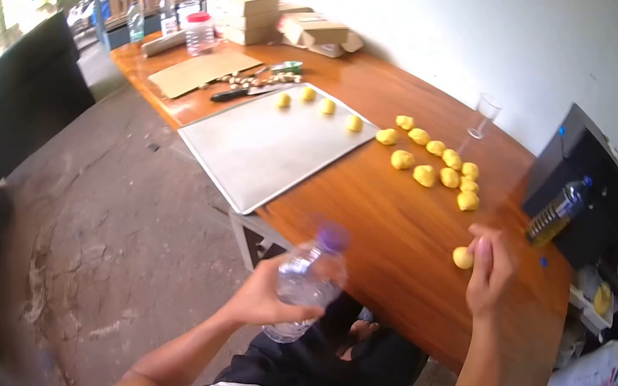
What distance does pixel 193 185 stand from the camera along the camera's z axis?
4.907 feet

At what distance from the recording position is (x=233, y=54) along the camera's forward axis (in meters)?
0.974

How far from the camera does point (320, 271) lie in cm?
35.4

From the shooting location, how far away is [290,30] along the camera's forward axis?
2.902ft

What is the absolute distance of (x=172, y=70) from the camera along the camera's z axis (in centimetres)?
83.4

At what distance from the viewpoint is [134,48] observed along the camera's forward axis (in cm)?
93.8

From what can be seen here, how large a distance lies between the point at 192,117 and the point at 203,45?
0.506m

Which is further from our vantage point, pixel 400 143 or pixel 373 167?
pixel 400 143

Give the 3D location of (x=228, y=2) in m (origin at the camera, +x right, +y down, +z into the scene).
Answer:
(-0.351, -0.837, 0.885)

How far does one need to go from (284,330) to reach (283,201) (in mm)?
255

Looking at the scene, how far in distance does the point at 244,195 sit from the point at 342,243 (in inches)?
8.41

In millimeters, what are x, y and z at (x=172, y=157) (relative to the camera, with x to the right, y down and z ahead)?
(-967, -243, 1662)

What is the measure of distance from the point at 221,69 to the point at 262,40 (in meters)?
0.318

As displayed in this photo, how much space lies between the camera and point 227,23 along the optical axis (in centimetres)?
100.1

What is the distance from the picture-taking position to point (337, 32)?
35.89 inches

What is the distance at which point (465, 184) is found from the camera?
585 millimetres

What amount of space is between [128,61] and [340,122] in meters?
1.068

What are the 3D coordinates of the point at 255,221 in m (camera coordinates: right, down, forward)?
(-0.159, 0.086, 0.768)

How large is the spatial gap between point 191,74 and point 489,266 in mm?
995
